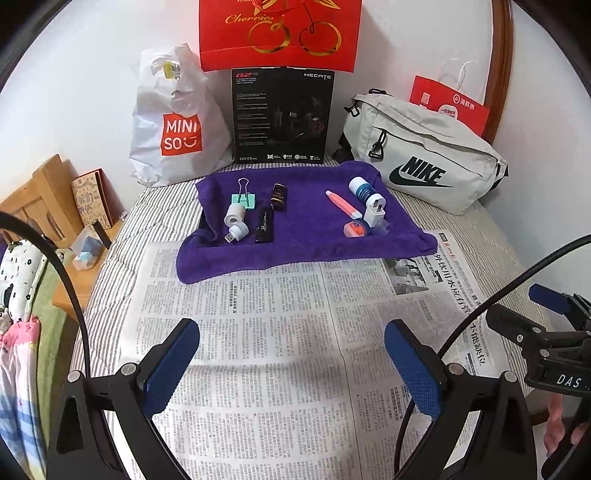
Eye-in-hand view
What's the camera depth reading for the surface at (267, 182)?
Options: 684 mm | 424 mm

424 mm

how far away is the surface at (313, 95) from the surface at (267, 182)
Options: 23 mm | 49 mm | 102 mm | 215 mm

215 mm

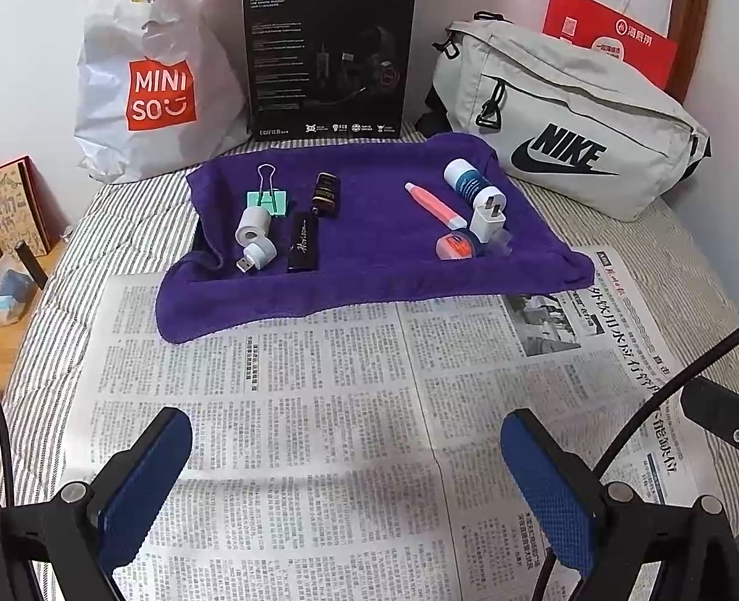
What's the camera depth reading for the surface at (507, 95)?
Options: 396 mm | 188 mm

396 mm

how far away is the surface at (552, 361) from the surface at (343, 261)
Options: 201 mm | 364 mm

201 mm

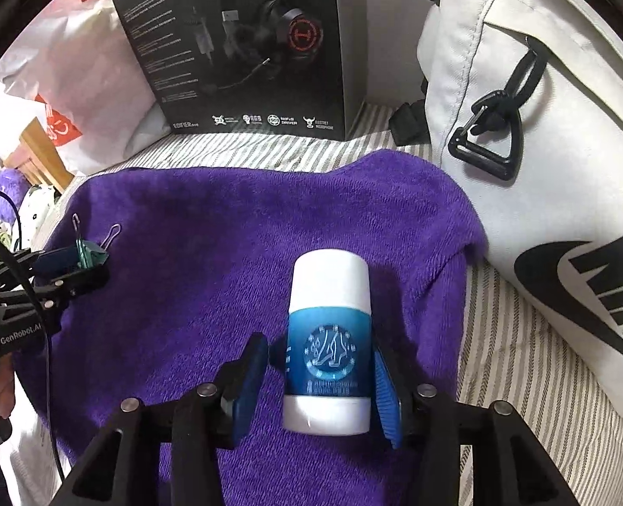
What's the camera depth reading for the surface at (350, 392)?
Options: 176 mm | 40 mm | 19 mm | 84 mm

84 mm

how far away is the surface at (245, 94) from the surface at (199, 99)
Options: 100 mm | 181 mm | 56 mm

56 mm

